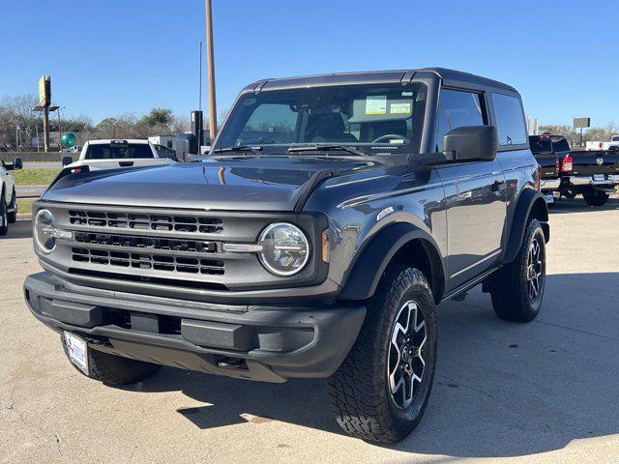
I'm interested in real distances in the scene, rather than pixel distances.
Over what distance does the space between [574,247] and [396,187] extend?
7442 mm

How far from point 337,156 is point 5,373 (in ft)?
8.82

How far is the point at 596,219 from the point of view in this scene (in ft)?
45.5

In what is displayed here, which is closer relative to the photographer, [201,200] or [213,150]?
[201,200]

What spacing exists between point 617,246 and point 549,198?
212 inches

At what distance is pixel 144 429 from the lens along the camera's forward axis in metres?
3.50

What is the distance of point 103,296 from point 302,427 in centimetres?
130

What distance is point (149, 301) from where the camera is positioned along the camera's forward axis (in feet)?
9.73

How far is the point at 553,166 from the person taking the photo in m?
15.4

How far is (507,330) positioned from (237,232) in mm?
3457

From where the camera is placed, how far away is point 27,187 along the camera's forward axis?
78.7 ft

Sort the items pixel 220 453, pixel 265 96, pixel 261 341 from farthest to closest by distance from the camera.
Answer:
pixel 265 96, pixel 220 453, pixel 261 341

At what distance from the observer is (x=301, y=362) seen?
8.99 feet

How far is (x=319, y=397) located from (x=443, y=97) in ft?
7.00

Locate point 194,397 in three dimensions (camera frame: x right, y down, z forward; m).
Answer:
(-0.71, 1.03, 3.97)

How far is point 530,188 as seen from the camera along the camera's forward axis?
5.66 metres

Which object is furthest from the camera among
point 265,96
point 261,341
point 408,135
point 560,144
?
point 560,144

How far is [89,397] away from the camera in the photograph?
12.9 feet

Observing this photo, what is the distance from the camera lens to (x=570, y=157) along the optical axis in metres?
15.6

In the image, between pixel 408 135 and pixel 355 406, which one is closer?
pixel 355 406

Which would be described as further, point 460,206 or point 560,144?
point 560,144

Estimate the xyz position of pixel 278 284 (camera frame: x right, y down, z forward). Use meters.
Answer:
(-0.13, 0.22, 2.72)

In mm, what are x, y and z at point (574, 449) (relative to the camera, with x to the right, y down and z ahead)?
(1344, 1108, 3256)
